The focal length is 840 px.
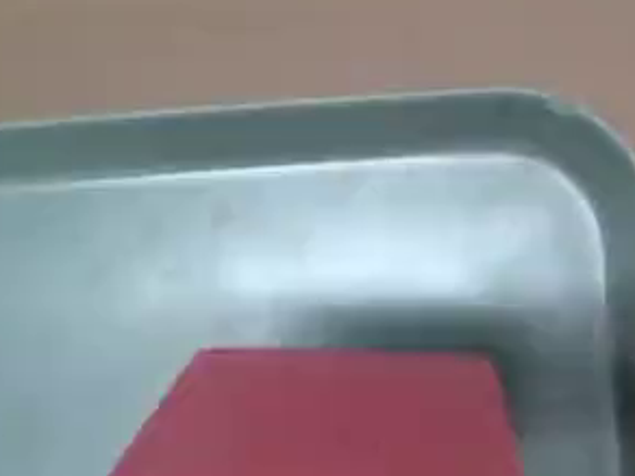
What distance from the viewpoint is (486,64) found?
19.2 cm

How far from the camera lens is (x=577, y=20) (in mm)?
190

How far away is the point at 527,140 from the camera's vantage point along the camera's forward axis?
0.187 meters

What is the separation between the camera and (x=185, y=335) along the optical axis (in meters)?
0.194

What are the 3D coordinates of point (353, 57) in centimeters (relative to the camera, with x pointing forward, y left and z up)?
(19.6, -0.9, 4.2)

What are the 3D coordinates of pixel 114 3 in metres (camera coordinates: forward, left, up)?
(0.206, 0.047, 0.055)

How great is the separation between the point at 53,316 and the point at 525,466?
113 mm

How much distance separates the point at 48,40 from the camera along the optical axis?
207 mm

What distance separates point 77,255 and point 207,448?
3.81 inches

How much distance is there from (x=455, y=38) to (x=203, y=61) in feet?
0.193

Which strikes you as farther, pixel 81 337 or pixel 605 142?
pixel 81 337

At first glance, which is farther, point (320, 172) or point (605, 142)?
point (320, 172)

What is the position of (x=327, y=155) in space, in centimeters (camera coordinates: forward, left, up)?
(19.4, -0.3, 1.9)

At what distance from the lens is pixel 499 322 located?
0.185m

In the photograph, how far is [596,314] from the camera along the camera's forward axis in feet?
0.596

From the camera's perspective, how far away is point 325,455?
0.375 ft

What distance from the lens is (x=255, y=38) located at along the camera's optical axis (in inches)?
7.88

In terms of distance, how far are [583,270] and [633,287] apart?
0.038ft

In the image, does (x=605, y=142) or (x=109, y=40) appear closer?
(x=605, y=142)
